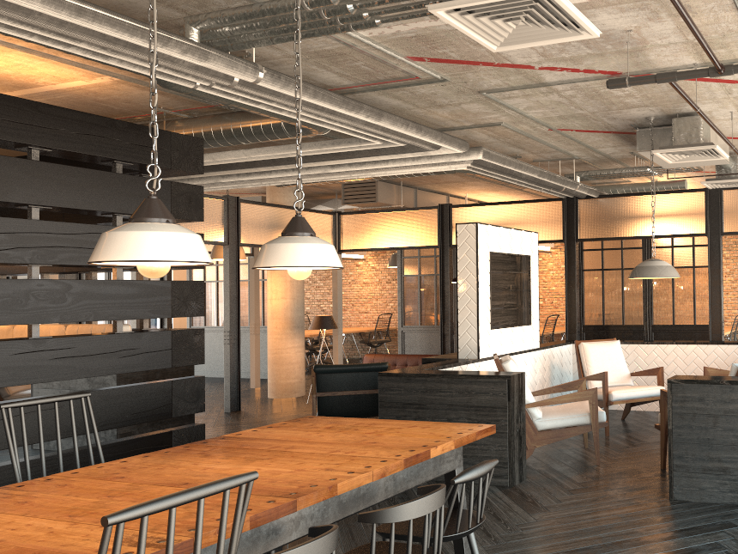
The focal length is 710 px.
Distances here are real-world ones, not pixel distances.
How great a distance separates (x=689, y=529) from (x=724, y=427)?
2.51 ft

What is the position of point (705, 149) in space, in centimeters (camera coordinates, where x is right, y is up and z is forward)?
(292, 116, 590)

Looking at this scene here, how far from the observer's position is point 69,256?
18.9 ft

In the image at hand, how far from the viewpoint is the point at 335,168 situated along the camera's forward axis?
7703 mm

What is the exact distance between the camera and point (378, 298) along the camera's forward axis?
1732cm

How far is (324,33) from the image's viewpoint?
4237mm

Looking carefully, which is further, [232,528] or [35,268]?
[35,268]

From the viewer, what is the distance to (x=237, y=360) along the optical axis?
1028 cm

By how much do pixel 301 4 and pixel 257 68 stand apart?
0.82m

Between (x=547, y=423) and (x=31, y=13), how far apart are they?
13.6ft

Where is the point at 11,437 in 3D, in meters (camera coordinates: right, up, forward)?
(-1.35, -0.65, 3.52)

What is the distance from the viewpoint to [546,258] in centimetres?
1469

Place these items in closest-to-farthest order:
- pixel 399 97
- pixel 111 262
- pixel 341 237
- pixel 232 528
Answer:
1. pixel 232 528
2. pixel 111 262
3. pixel 399 97
4. pixel 341 237

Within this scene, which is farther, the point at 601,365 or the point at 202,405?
the point at 601,365

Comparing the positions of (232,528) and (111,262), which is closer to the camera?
(232,528)

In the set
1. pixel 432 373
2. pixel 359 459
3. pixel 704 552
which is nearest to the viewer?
pixel 359 459

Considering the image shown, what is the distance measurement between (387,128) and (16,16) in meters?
2.56

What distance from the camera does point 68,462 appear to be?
5.73m

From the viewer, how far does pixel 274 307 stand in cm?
1127

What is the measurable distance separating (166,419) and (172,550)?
4.81 metres

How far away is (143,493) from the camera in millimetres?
2766

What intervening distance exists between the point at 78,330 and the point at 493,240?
341 cm

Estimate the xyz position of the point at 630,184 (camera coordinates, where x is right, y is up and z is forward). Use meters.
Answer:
(3.55, 1.32, 9.55)
